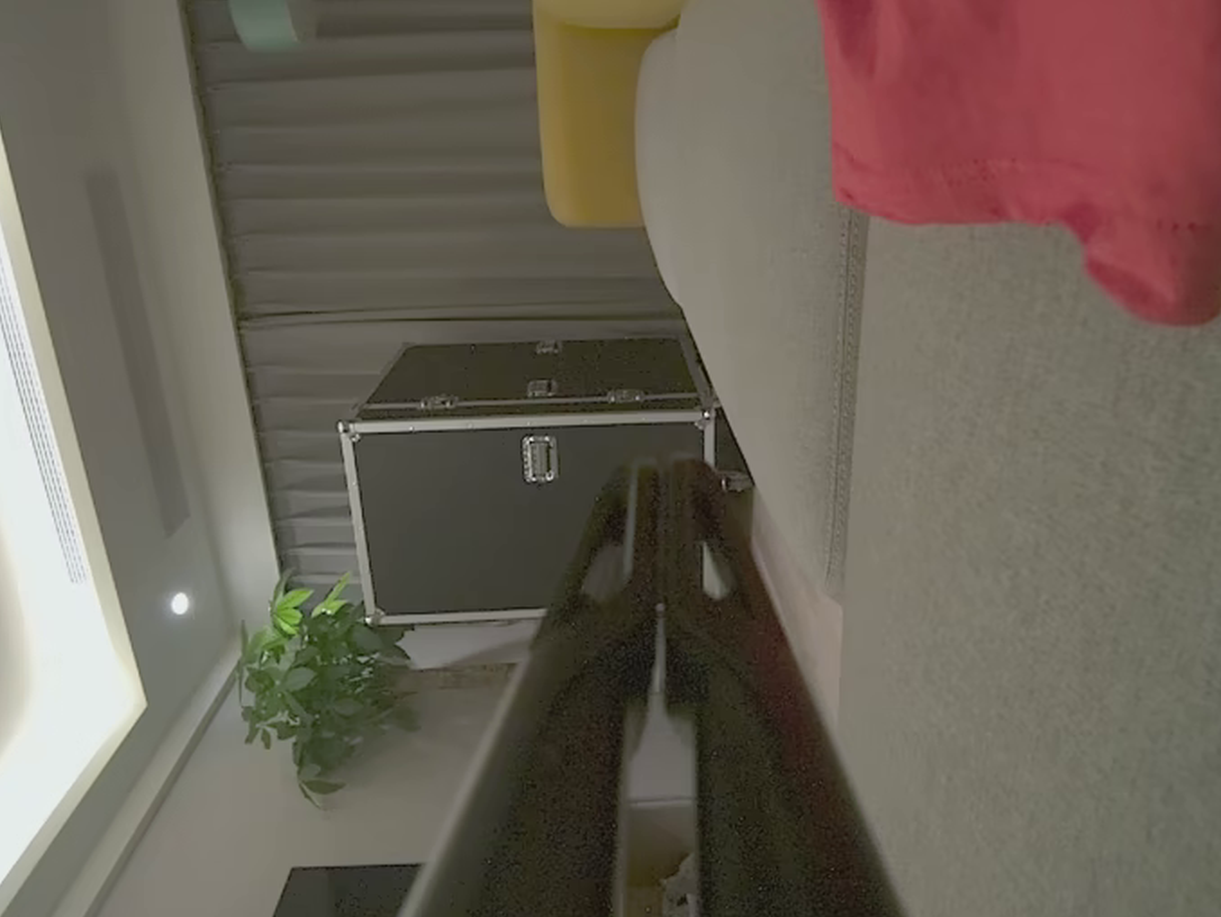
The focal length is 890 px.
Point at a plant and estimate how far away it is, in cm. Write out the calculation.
Position in the image: (319, 663)
Edges: (267, 627), (372, 736)
Size in pixels = √((372 − 267)² + (736 − 627)²) = 151 px
True size ≈ 60.6 cm
Depth = focal length × true size ÷ size in pixels = 890 × 60.6 ÷ 151 = 357.2 cm
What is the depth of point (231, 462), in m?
3.927
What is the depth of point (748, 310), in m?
0.743
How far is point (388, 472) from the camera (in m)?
2.774
